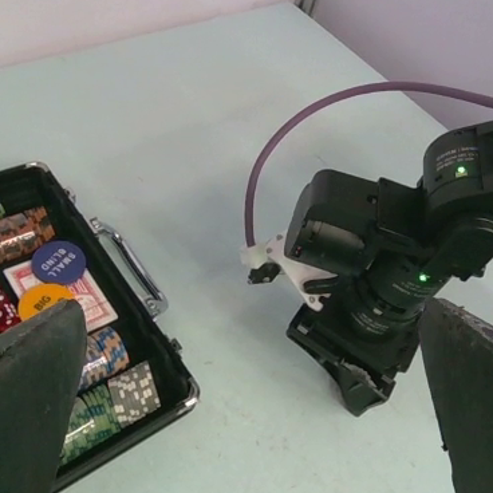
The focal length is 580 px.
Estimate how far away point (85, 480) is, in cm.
44.6
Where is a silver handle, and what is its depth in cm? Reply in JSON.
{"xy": [157, 300], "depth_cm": 55.3}
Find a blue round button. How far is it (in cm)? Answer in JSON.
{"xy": [59, 259], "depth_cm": 52.7}
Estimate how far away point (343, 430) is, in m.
0.529
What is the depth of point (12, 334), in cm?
11.4
